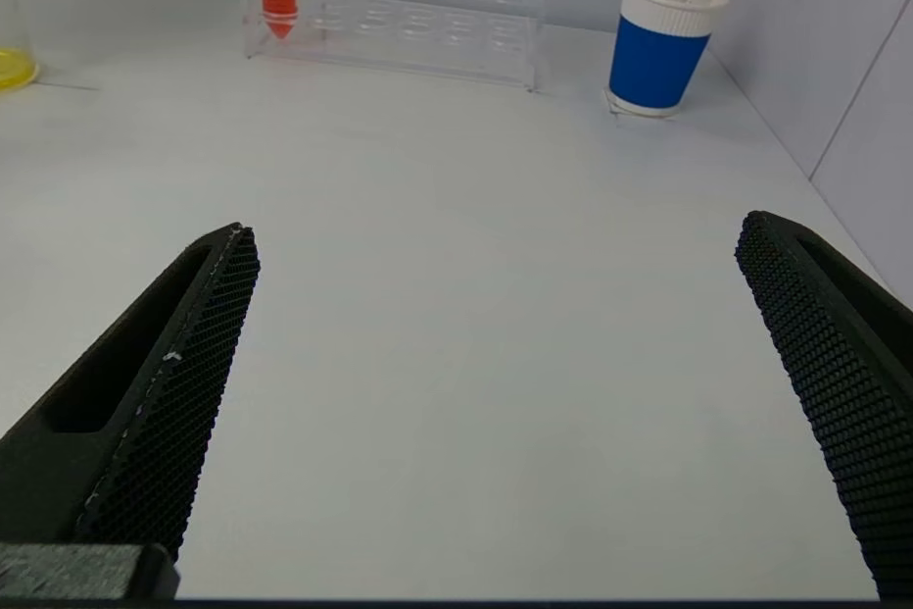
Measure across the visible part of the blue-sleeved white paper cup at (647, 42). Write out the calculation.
True size ≈ 6.3 cm
Endpoints: (617, 33), (699, 58)
Size in the image = √((699 - 617)² + (58 - 33)²) = 86 px
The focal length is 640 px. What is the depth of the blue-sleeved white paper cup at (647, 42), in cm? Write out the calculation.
Distance from the camera = focal length · true size / size in the image = 640 · 6.3 / 86 = 46.9 cm
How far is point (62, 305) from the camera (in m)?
0.283
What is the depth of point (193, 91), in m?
0.456
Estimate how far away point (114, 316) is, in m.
0.281
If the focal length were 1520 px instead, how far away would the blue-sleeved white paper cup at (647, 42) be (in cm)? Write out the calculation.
Distance from the camera = focal length · true size / size in the image = 1520 · 6.3 / 86 = 111.3 cm
